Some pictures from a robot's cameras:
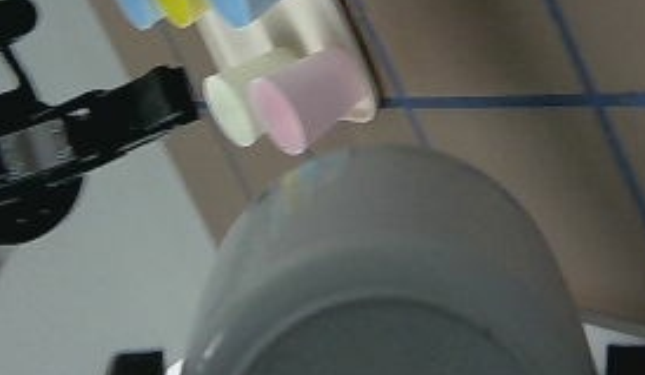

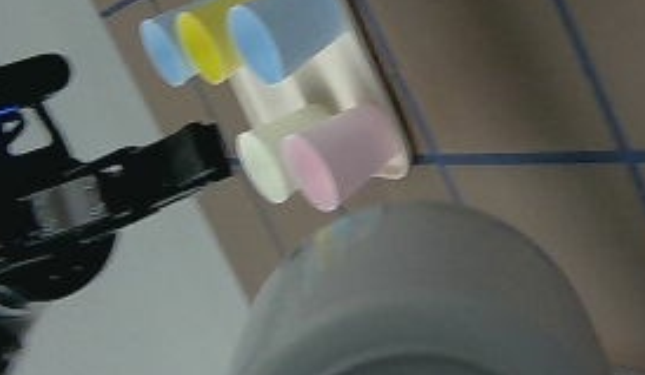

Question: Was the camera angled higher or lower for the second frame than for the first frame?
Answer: higher

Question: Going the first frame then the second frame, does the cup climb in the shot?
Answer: no

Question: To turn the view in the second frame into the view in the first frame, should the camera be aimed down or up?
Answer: down

